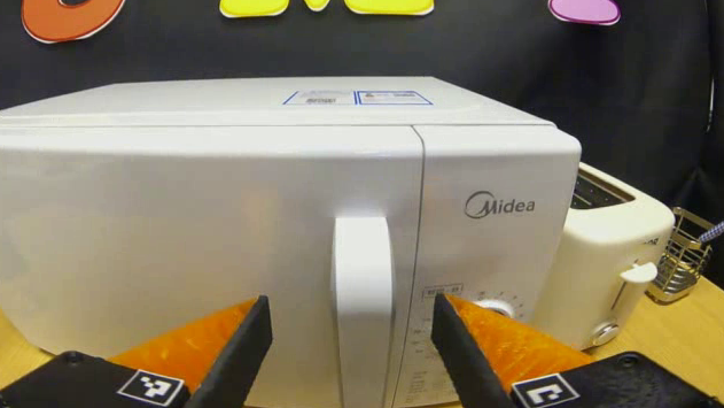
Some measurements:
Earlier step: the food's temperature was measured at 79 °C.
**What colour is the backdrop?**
Black

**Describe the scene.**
A white Midea microwave sits on a wooden surface in front of a dark backdrop with colourful cutouts along the top. A cream toaster and a metal wire holder stand to its right. Two gripper fingers with orange pads and black-and-white markers reach in from the bottom.

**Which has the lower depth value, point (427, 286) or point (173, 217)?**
Point (173, 217).

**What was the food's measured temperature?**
79 °C

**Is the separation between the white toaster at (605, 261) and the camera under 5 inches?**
No.

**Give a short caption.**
A gripper faces a closed microwave with a toaster beside it.

